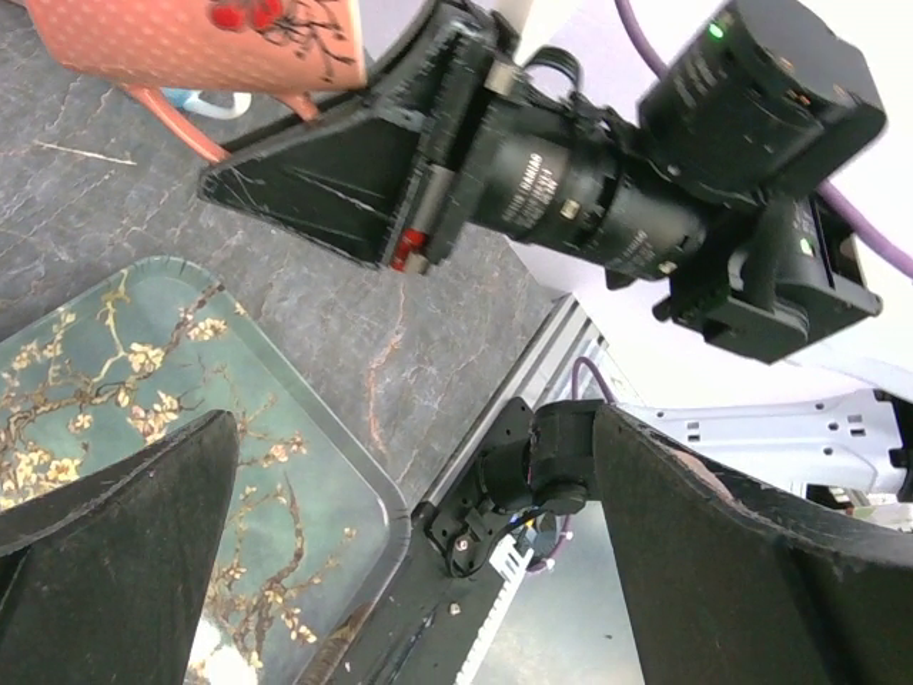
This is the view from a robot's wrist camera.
Input: How far should the hand move laterally to line up with the mug @ (191, 36)?
Output: left by 6.7 cm
Input: Quick check: fingertips to the mug @ (191, 36), along the approach axis, how far?
Output: 11.2 cm
